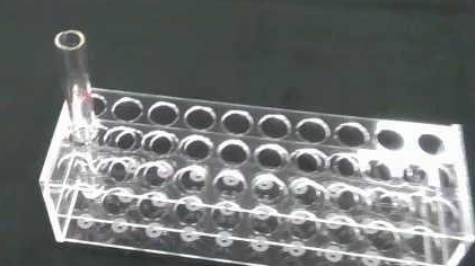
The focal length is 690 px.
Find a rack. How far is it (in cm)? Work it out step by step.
Pixel: (252, 191)
Opposite edges: (52, 134), (470, 192)
Apparent size = √((470 − 52)² + (192 − 134)²) = 422 px
True size ≈ 25.1 cm
Distance from the camera = focal length × true size / apparent size = 690 × 25.1 / 422 = 41.0 cm
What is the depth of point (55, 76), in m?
0.56
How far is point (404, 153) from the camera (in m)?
0.45
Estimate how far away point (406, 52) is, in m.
0.57
